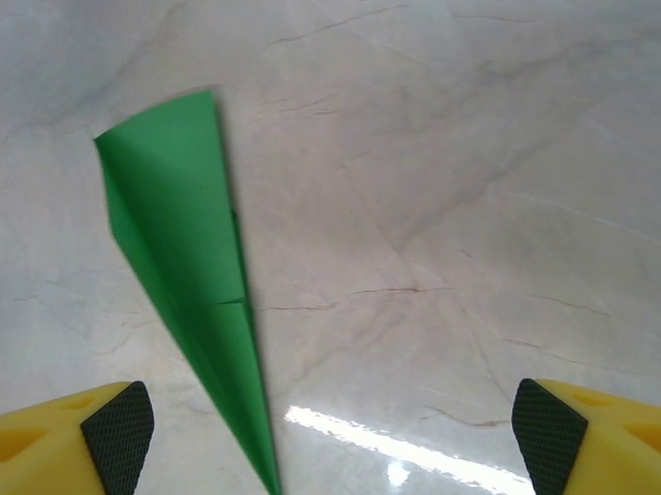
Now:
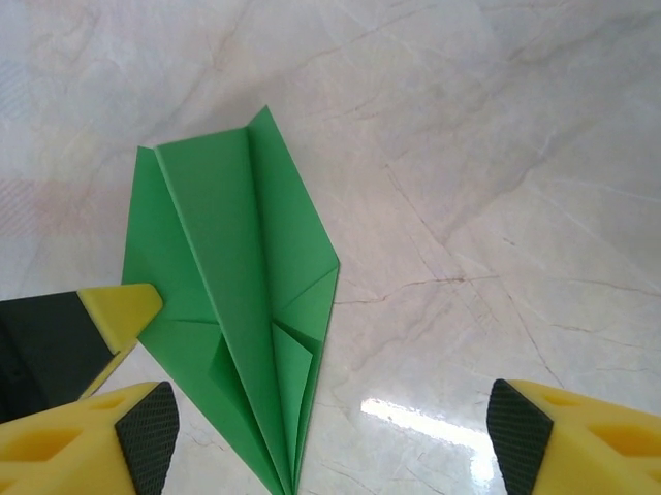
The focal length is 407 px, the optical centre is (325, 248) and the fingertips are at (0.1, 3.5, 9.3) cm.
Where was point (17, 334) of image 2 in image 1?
out of view
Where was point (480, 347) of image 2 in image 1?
[430, 360]
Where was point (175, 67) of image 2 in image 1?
[109, 35]
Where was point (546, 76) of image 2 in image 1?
[512, 91]
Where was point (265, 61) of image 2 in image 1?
[218, 41]
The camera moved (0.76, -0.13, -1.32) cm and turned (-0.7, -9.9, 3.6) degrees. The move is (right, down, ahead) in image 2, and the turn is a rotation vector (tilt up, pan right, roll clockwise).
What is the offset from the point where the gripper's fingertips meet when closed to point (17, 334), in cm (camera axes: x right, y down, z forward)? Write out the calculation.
Same point in image 1: out of view, so can't triangulate
Depth by eye ≈ 17.7 cm
Right of the camera ≈ -13.6 cm
Down from the camera ≈ 3.8 cm
Offset = (right, down, depth) − fingertips = (-13.6, 3.8, 17.7) − (0.1, 3.5, 9.3) = (-13.7, 0.3, 8.4) cm
Would closing now pinch that exact spot? no
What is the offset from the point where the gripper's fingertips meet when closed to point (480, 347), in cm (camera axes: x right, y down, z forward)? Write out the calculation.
Same point in image 1: (430, 360)
Lens distortion: small
Corrected for the turn = (430, 360) rotated by (0.7, 9.9, -3.6) degrees = (516, 352)
Disparity in x = 516 − 480 = 36 px
Pixels from centre = 516 − 325 = 191 px
Depth = (focal length × move right − pixels from centre × move ahead) / disparity = (407 × 0.76 − 191 × (-1.32)) / 36 = (309.32 − (-252.12)) / 36 = 561.44 / 36 = 15.6 cm
Right of the camera = (x − centre x) × depth / focal length = (480 − 325) × 15.6 / 407 = 5.9 cm
Down from the camera = (y − centre y) × depth / focal length = (347 − 248) × 15.6 / 407 = 3.8 cm
Offset = (right, down, depth) − fingertips = (5.9, 3.8, 15.6) − (0.1, 3.5, 9.3) = (5.8, 0.3, 6.3) cm
Would closing now pinch that exact spot? no
